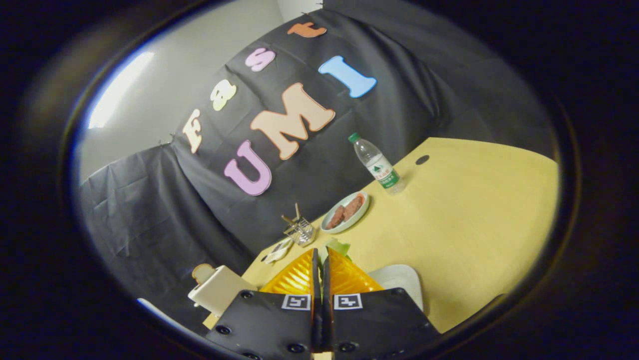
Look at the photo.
pixel (317,197) depth value (inches): 34.4
distance from camera to pixel (435,257) (inches): 7.3
estimated depth of the white tray seen at (405,282) (inches): 6.8
larger camera distance pixel (276,237) or pixel (383,90): pixel (276,237)
